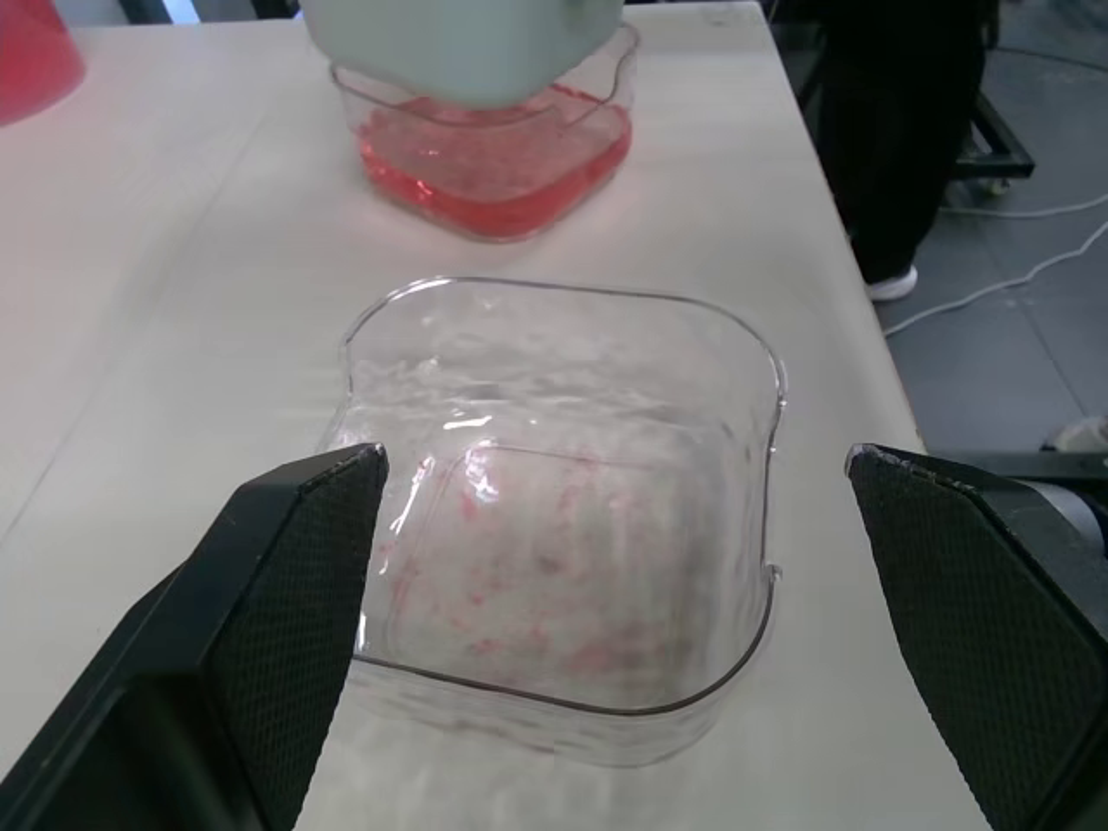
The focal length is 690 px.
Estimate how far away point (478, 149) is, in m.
0.36
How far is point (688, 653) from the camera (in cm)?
23.7
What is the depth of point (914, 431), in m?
0.30
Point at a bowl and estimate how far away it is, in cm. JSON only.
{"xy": [494, 173], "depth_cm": 36.5}
